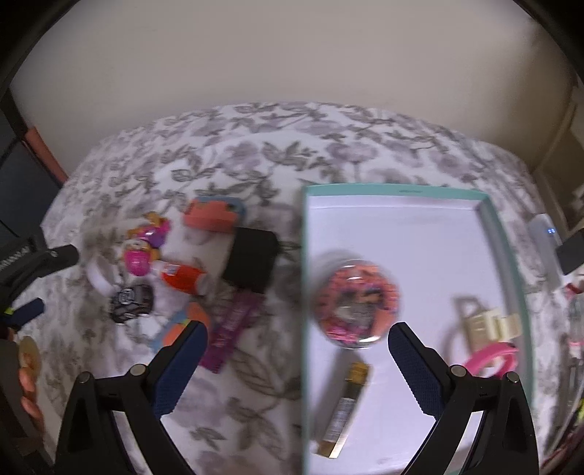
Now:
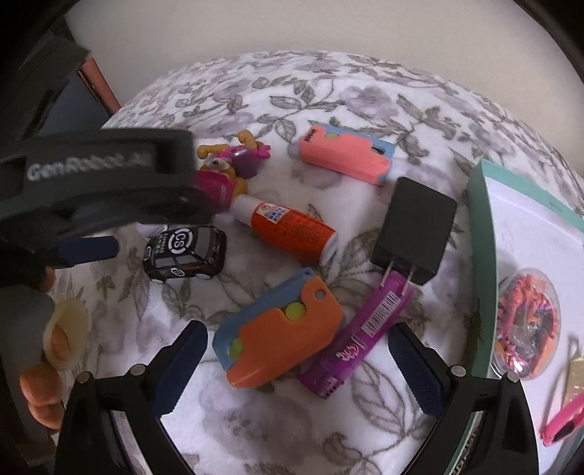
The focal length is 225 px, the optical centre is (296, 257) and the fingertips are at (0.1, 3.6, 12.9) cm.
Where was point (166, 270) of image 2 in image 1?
[123, 316]
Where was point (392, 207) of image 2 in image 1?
[231, 251]
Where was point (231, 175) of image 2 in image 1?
[147, 248]
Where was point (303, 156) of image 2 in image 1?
[187, 225]
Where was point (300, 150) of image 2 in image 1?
[185, 221]
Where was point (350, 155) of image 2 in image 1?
[211, 218]
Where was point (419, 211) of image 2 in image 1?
[247, 249]
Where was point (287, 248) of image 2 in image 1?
[180, 289]
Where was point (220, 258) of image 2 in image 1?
[150, 302]
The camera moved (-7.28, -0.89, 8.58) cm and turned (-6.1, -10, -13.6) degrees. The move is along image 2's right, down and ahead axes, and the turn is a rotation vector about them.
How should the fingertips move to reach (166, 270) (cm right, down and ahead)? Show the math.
In image 1: (123, 316)
Lens distortion: too large to triangulate
Estimated depth ~ 13.7 cm
Right of the camera ~ -8.9 cm
Down from the camera ~ 0.9 cm
Offset = (right, down, depth) - fingertips = (-8.9, 0.9, 13.7) - (0.1, 3.6, 12.9) = (-9.0, -2.7, 0.8) cm
Is that point where the fingertips would close? no
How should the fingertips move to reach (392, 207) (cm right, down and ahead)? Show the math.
In image 1: (231, 251)
Lens distortion: too large to triangulate
Estimated depth ~ 11.5 cm
Right of the camera ~ 5.4 cm
Down from the camera ~ -2.8 cm
Offset = (right, down, depth) - fingertips = (5.4, -2.8, 11.5) - (0.1, 3.6, 12.9) = (5.3, -6.4, -1.4) cm
Is that point where the fingertips would close? no
